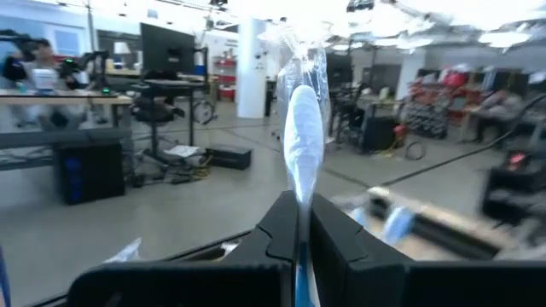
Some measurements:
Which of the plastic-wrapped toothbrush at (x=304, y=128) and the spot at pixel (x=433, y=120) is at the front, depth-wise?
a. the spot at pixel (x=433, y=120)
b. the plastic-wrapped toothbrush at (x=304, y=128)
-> b
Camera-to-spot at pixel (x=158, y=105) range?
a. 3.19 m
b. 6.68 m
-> a
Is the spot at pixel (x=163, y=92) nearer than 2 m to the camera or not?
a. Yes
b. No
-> b
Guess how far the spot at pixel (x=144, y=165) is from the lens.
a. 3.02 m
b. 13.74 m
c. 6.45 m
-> a
